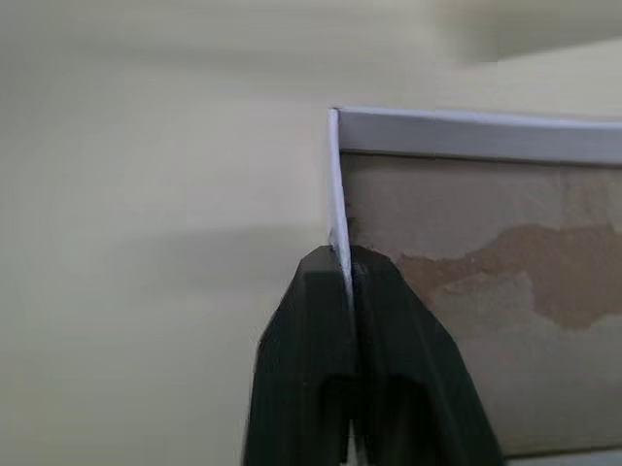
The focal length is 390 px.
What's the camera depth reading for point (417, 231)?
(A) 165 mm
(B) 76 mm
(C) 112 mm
(C) 112 mm
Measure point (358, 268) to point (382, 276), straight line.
6 mm
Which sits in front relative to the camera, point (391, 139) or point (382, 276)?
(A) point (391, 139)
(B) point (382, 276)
(B) point (382, 276)
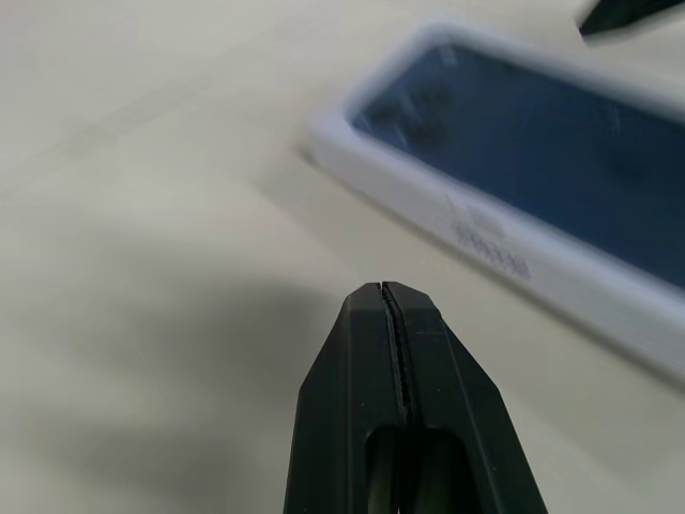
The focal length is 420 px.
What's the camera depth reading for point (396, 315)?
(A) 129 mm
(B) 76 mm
(B) 76 mm
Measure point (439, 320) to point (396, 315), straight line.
8 mm
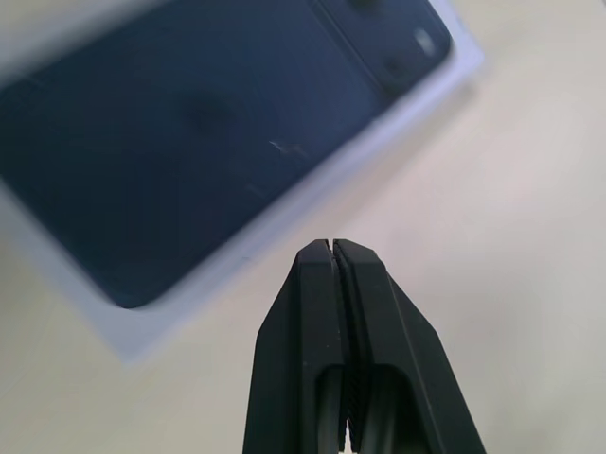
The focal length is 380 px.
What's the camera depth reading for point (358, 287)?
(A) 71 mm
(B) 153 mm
(A) 71 mm
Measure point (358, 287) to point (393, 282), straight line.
9 mm
